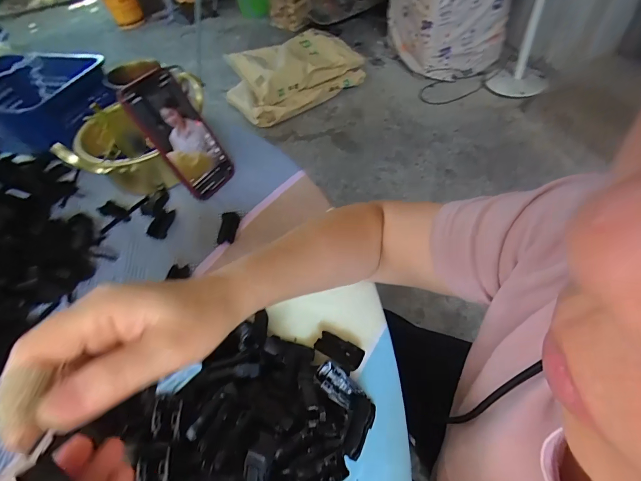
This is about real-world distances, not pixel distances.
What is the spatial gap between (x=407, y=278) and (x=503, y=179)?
1533 mm

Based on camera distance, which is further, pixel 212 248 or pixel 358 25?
pixel 358 25

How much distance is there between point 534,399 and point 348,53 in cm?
247.5

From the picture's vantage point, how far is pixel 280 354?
1.007 ft

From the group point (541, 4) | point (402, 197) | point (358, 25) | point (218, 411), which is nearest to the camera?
point (218, 411)

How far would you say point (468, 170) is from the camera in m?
1.629

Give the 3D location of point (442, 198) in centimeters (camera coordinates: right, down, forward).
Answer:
(55.8, -19.2, 160.3)

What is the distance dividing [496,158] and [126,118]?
5.354ft

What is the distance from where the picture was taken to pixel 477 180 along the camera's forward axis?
1.583m

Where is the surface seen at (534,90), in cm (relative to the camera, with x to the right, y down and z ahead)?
(118.0, -82.8, 193.1)

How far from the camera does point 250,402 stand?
26.0cm

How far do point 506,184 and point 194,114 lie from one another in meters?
1.553

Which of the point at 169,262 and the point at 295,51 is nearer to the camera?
the point at 169,262

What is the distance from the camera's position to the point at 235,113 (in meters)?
2.358

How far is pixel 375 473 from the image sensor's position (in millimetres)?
277

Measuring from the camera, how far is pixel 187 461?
0.224 m

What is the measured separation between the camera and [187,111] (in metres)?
0.466

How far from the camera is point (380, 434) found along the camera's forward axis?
0.292m

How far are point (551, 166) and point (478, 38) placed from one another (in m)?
1.042

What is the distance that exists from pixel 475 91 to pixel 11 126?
84.92 inches

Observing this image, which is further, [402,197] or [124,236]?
[402,197]

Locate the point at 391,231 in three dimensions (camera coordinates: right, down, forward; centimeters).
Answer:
(7.1, -0.9, 34.8)

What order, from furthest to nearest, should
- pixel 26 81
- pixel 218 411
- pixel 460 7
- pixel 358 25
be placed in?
pixel 358 25 > pixel 460 7 > pixel 26 81 > pixel 218 411
